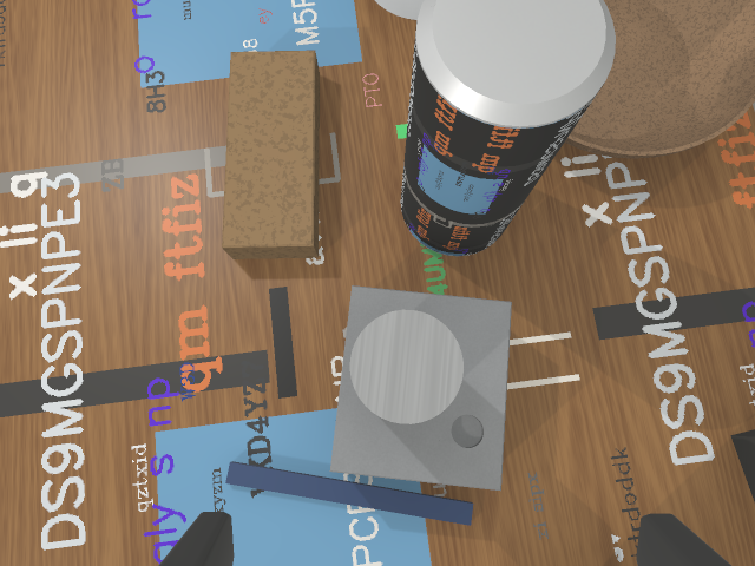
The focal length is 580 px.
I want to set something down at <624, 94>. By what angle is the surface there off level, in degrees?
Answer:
~0 degrees.
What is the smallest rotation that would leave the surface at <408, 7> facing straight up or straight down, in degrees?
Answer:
~90 degrees.
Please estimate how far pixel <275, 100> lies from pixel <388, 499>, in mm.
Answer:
~187 millimetres.
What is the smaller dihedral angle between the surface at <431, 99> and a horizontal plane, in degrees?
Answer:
~90 degrees.
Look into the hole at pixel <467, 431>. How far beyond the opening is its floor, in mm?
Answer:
~3 millimetres.
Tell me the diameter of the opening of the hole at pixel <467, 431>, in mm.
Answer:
~12 millimetres.
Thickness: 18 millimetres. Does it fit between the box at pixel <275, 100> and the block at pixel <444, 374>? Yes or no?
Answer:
Yes.
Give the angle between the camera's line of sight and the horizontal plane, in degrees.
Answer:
~77 degrees.
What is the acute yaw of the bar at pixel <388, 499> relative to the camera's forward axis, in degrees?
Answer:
~79 degrees.
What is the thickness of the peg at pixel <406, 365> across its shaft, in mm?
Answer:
~32 millimetres.
